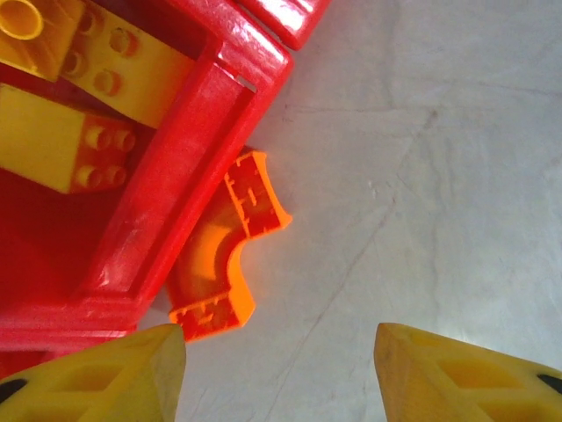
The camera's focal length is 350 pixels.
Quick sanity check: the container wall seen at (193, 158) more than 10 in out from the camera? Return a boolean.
false
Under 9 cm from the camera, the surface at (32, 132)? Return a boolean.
false
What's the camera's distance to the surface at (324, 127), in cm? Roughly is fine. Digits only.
14
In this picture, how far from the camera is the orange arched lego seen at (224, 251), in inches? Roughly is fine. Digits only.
6
